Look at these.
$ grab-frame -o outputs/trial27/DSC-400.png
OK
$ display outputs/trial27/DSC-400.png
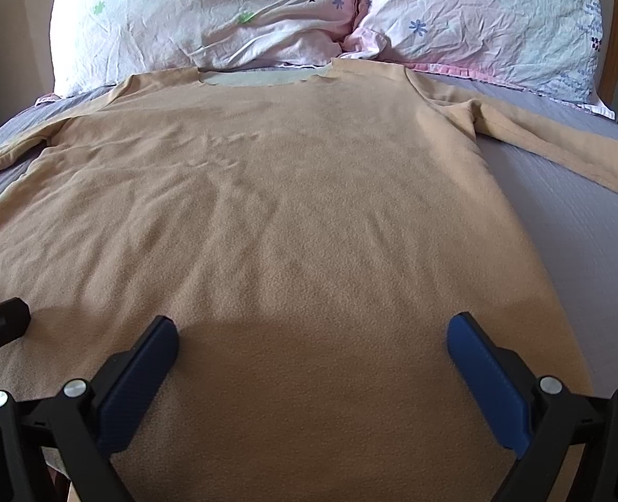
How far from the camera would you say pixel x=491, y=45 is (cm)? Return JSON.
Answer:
{"value_cm": 33.4}
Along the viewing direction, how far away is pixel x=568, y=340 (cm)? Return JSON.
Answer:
{"value_cm": 9.9}
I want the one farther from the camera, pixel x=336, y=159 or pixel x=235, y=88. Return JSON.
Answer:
{"value": "pixel x=235, y=88"}
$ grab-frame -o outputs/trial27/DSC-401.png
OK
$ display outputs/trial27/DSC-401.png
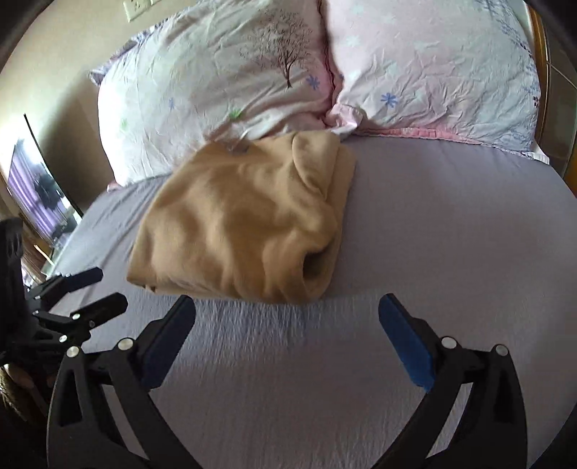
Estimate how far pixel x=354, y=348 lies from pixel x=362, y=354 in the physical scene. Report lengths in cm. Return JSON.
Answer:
{"value_cm": 0.7}
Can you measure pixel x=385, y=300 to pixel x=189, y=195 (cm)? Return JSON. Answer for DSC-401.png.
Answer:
{"value_cm": 19.1}
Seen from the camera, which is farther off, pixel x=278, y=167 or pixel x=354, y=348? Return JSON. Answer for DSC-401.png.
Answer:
{"value": "pixel x=278, y=167"}
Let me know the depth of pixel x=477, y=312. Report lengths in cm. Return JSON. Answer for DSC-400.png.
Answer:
{"value_cm": 11.6}
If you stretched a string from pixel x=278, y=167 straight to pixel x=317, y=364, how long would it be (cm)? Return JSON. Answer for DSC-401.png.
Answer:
{"value_cm": 17.7}
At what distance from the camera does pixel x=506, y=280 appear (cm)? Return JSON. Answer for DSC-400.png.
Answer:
{"value_cm": 12.5}
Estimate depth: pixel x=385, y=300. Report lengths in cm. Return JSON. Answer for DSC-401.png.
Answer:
{"value_cm": 10.4}
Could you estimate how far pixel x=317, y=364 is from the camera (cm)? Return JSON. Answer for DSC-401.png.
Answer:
{"value_cm": 13.0}
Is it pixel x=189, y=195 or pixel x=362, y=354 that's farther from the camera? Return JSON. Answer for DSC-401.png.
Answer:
{"value": "pixel x=189, y=195"}
